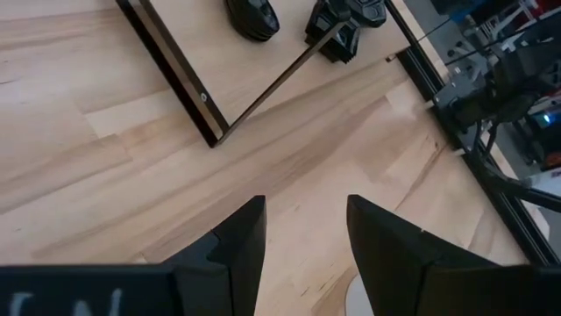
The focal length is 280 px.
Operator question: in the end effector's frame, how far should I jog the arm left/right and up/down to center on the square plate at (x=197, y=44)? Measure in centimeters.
left by 8.5 cm, up by 6.7 cm

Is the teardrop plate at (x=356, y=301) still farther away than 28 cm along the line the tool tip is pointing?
no

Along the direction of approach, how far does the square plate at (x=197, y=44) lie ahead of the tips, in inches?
6.7 in

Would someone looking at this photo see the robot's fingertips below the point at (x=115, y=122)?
yes

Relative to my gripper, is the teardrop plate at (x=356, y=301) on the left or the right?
right

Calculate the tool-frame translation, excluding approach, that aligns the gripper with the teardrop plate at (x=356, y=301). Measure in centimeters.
right by 6.6 cm, down by 18.3 cm

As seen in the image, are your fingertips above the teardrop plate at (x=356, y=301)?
yes

